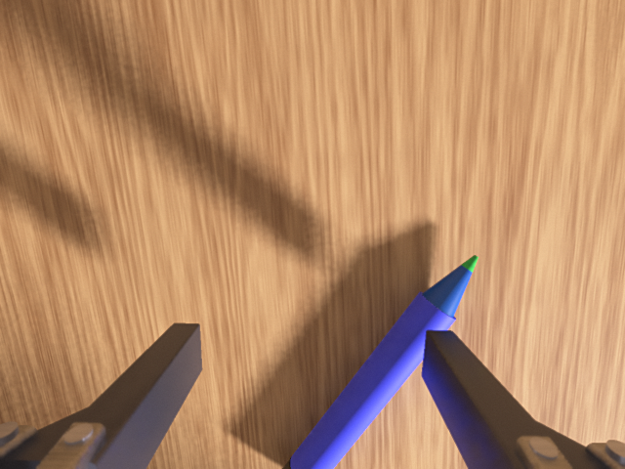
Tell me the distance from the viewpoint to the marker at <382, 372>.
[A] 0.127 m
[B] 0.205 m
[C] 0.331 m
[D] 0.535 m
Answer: A
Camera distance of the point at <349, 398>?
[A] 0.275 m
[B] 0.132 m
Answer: B
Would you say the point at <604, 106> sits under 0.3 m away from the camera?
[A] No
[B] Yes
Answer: B
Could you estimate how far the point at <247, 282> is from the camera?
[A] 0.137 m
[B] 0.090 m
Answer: A
